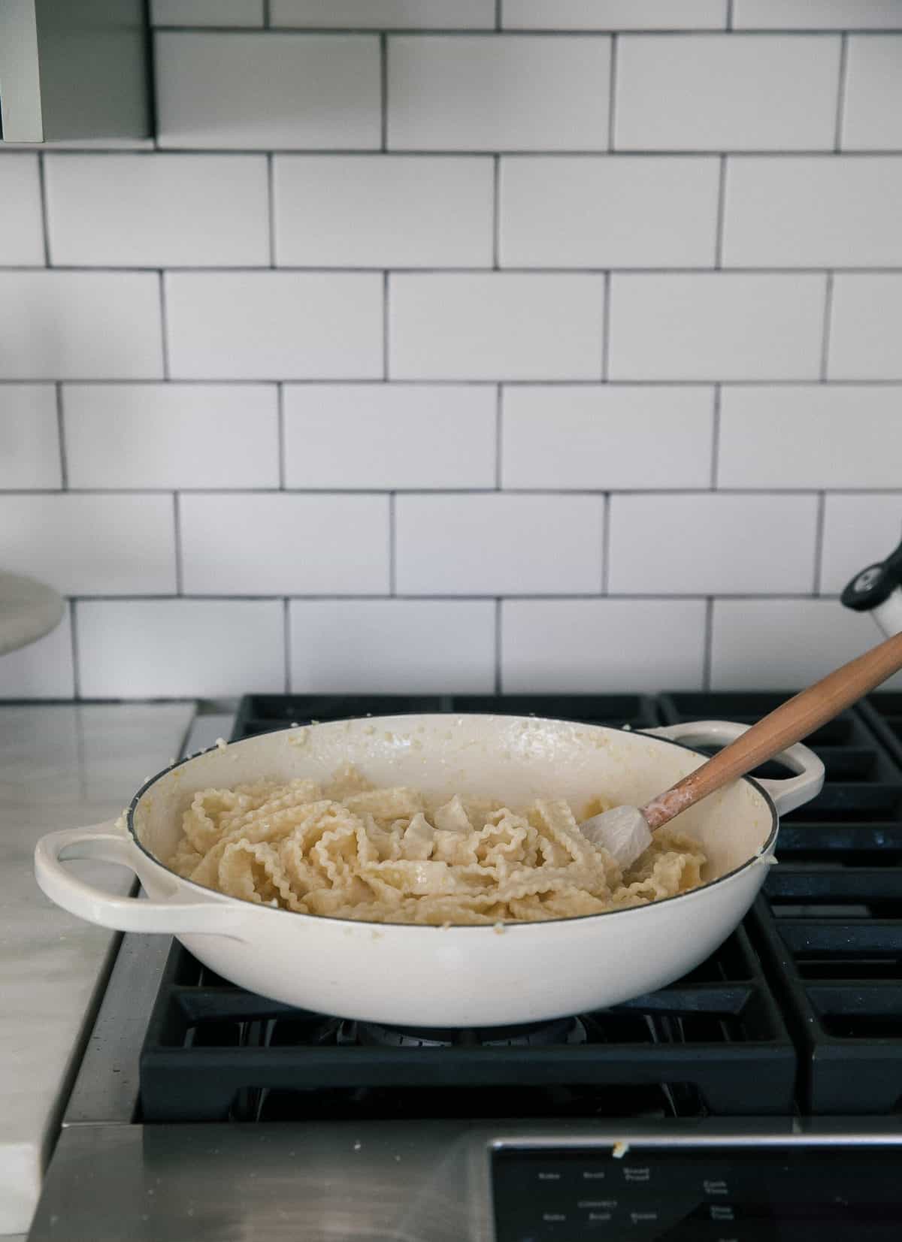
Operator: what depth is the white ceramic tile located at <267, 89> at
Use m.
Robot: About 1.331 meters.
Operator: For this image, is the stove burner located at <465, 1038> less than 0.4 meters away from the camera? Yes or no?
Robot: No.
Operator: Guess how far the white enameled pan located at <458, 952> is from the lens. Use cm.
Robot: The white enameled pan located at <458, 952> sits about 89.7 centimeters away.
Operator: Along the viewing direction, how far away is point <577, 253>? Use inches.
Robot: It's roughly 53.9 inches from the lens.
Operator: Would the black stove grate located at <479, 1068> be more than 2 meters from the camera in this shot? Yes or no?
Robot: No.
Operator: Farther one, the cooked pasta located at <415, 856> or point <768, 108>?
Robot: Point <768, 108> lies farther out.
